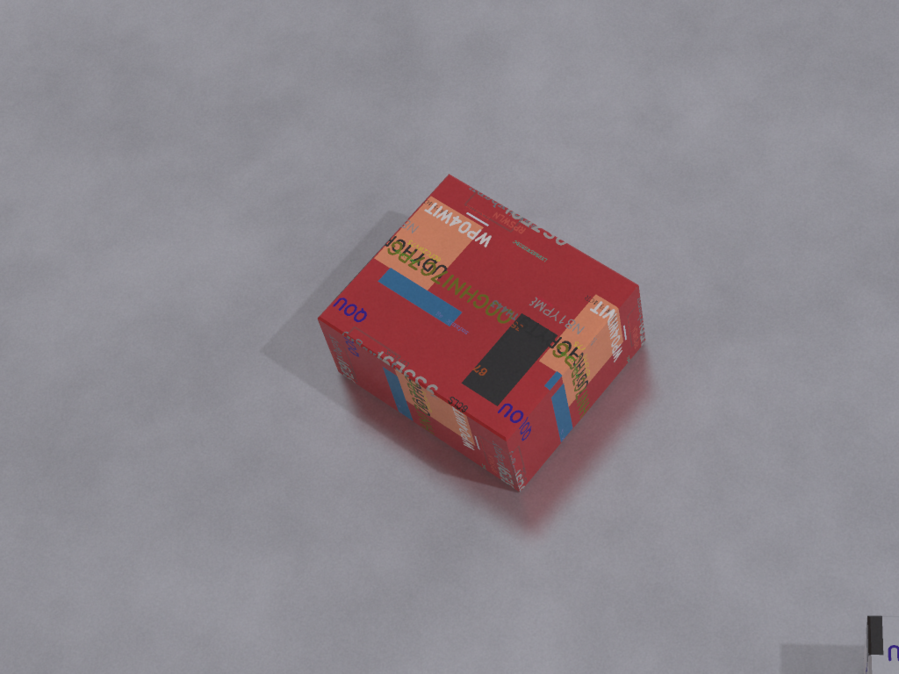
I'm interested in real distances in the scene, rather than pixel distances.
How distant is the spot at 773,666 from the spot at 532,381? No need to be exact.

Just about 12 centimeters.

Given 50 centimeters, is the spot at 716,99 nearer the camera than that?

Nope

Please tell me the depth of the box at 485,330 as seen from the camera. No need to be exact.

I'd say 64 centimeters.

Not the pixel distance, the real one: how far is the spot at 139,222 from the box at 485,330? No need to be exact.

My estimate is 16 centimeters.

